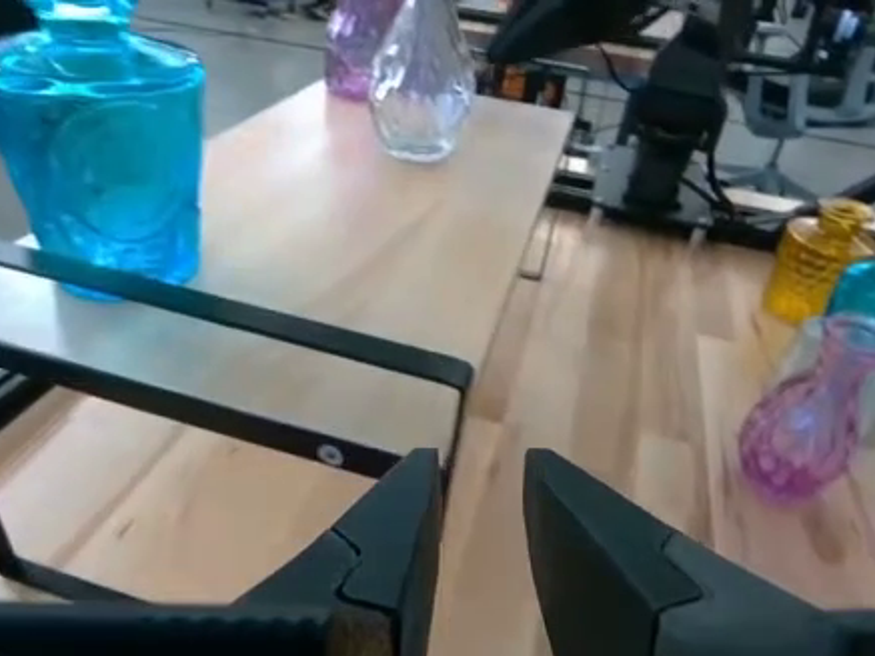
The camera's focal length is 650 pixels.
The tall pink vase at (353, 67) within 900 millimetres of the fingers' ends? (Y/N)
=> Y
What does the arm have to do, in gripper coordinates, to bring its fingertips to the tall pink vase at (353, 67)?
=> left 66 millimetres, up 98 millimetres, forward 402 millimetres
